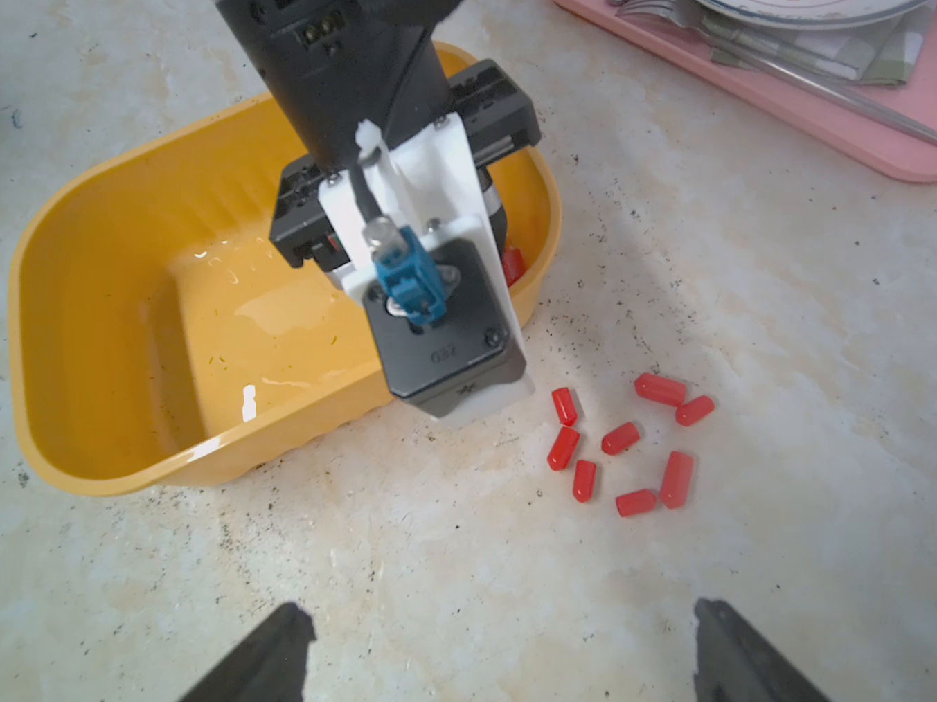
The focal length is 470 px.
On which side, left or right, of the fingers is the green checked cloth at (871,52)?
A: left
B: right
B
Going by the picture from the wrist, should the gripper shift up or shift down to point at the green checked cloth?
A: down
B: up
B
fingers to the shallow yellow plastic storage box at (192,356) how far
A: 24.9 centimeters
B: 52.4 centimeters
A
